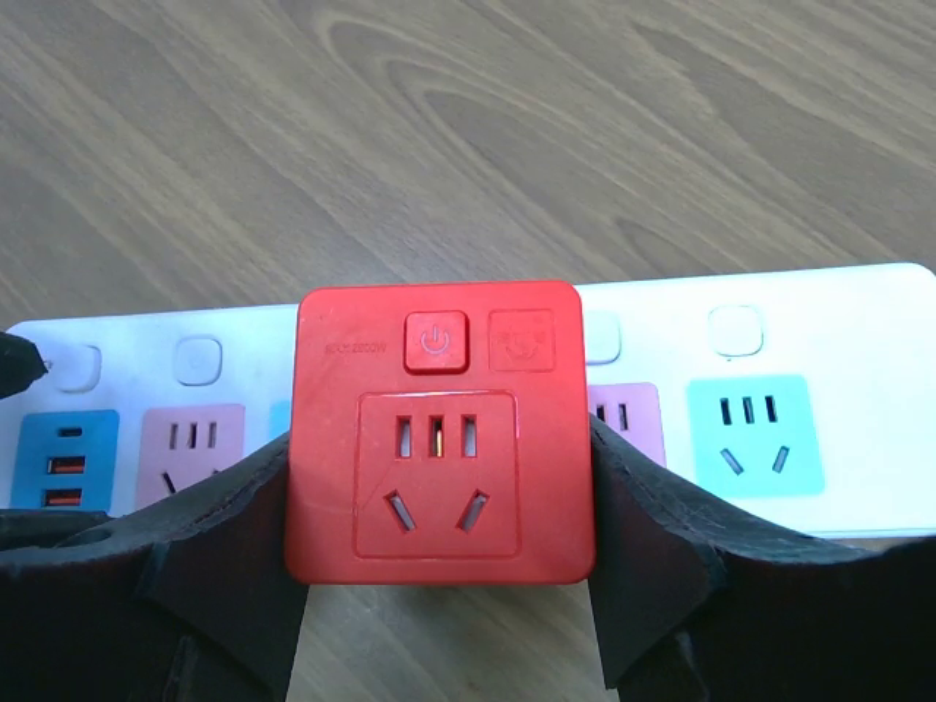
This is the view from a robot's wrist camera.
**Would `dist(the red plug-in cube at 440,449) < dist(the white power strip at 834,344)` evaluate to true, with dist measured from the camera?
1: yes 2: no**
1: yes

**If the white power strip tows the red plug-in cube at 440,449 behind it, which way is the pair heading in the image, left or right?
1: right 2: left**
1: right

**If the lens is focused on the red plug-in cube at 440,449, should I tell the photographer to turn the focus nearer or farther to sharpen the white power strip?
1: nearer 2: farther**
2: farther

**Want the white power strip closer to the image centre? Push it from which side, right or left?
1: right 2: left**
1: right

